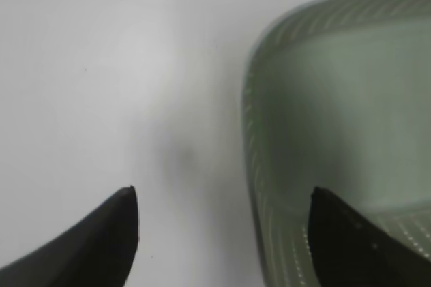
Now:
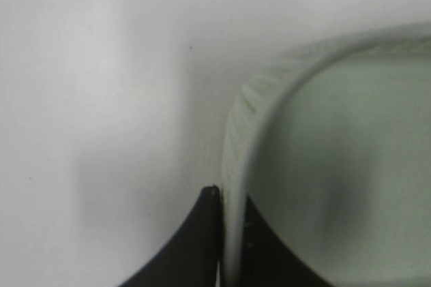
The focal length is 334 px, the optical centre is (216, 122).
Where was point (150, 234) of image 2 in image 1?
[199, 177]
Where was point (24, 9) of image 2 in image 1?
[102, 24]
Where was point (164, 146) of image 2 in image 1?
[202, 110]
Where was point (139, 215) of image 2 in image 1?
[190, 162]
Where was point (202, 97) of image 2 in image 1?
[226, 70]
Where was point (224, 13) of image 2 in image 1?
[235, 8]
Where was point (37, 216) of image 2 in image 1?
[120, 168]
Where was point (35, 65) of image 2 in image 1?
[111, 61]
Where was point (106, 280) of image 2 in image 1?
[171, 214]
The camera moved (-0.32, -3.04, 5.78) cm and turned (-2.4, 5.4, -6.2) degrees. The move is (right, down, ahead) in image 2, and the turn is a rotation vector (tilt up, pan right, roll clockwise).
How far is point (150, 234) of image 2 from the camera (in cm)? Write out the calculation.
Same point in image 1: (199, 177)
Lens distortion: small
Corrected for the turn = (199, 177) rotated by (2.4, -5.4, 6.2) degrees = (162, 159)
Shift in y = 159 - 234 = -75 px
Pixels from centre = 159 - 122 = 37 px
Depth = (focal length · move down - pixels from centre · move ahead) / shift = (334 · (-3.04) - 37 · 5.78) / (-75) = (-1015.36 - 213.86) / (-75) = -1229.22 / (-75) = 16.4 cm
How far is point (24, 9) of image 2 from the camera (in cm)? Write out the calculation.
Same point in image 1: (102, 24)
Lens distortion: small
Corrected for the turn = (102, 24) rotated by (2.4, -5.4, 6.2) degrees = (77, -9)
Shift in x = 77 - 24 = 53 px
Pixels from centre = 77 - 216 = -139 px
Depth = (focal length · move right - pixels from centre · move ahead) / shift = (334 · (-0.32) - (-139) · 5.78) / 53 = (-106.88 - (-803.42)) / 53 = 696.54 / 53 = 13.1 cm
